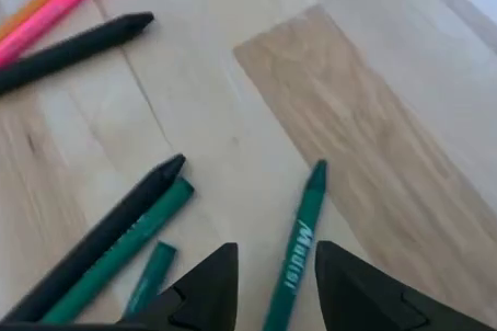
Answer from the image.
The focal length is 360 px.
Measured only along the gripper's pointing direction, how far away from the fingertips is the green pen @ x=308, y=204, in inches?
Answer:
0.9 in
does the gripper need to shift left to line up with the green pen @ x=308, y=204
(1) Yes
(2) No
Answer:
(2) No
